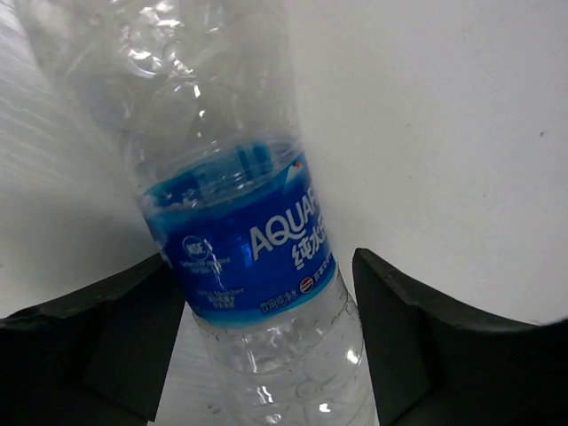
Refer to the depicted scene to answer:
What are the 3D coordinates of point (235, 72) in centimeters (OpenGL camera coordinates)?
(-1.9, 5.6, -13.6)

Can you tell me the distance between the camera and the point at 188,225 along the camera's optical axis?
0.332 feet

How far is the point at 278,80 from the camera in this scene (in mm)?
147

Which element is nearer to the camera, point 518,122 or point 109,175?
point 109,175

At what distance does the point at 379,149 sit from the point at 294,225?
0.297 ft

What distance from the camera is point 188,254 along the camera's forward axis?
4.14 inches

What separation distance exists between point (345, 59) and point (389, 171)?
0.200ft

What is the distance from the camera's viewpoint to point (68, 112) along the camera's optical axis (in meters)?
0.122

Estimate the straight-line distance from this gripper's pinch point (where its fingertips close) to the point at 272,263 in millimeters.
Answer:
42

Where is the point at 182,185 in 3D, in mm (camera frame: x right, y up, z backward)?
(-29, 9, -101)

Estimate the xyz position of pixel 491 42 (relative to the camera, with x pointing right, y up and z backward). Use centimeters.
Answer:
(11.2, 9.4, -18.6)

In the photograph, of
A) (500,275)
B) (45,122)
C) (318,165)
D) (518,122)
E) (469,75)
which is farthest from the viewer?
(500,275)

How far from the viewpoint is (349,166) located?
17.3cm

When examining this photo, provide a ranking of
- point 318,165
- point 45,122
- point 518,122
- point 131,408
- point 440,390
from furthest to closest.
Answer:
1. point 518,122
2. point 318,165
3. point 45,122
4. point 131,408
5. point 440,390

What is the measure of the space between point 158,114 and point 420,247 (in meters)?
0.161

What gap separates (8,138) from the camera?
11.8cm

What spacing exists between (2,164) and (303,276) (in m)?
0.110

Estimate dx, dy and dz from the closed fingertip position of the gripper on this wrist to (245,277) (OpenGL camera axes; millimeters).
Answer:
(-6, -2, 44)

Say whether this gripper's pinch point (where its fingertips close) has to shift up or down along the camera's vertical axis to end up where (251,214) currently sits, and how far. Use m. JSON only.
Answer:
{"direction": "up", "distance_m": 0.017}

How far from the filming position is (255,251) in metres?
0.104

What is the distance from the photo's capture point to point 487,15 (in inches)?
7.10

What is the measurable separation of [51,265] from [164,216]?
6.5cm

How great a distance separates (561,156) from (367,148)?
0.161 metres

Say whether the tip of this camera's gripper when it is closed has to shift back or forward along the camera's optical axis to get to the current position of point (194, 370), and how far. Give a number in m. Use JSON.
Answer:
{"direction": "forward", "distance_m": 0.022}

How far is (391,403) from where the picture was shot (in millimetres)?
90

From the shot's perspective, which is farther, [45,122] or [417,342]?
[45,122]

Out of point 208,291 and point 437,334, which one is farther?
point 208,291
